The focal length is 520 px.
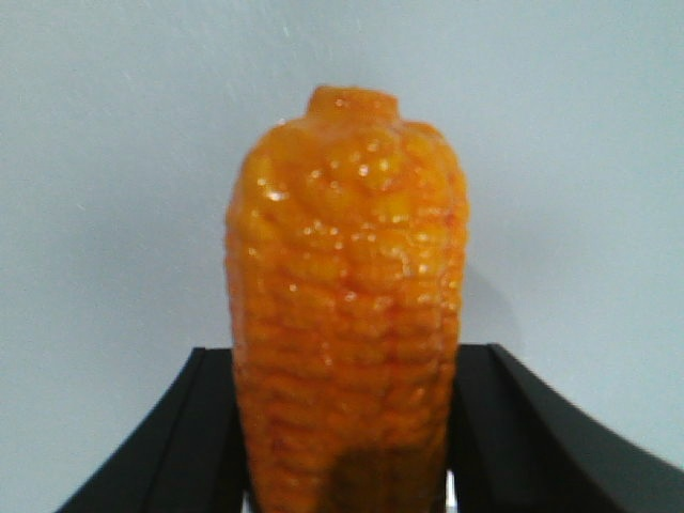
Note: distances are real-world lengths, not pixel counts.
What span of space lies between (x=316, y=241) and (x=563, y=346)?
0.412ft

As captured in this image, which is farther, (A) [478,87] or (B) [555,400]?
(A) [478,87]

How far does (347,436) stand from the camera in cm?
8.5

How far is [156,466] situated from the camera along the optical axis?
3.05 inches

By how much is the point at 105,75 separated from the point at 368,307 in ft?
0.47

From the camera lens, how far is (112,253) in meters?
0.18

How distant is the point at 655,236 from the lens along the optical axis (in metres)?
0.17

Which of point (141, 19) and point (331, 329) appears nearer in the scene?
point (331, 329)

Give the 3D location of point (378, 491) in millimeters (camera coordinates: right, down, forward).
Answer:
(7, 41, 88)

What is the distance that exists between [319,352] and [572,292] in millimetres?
119

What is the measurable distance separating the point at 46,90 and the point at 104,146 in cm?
2.7

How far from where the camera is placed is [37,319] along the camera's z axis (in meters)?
0.18

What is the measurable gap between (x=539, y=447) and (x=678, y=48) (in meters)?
0.14

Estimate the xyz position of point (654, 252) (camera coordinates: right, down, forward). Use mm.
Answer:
(101, 3, 169)

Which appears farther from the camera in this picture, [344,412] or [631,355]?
[631,355]

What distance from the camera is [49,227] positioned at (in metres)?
0.18

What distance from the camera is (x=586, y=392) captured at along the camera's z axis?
6.82 inches

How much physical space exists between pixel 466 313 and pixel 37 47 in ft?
0.55

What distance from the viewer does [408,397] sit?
0.09 meters

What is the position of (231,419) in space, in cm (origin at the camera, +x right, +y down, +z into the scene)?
(-1.8, 3.0, 9.0)

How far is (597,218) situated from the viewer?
0.17m
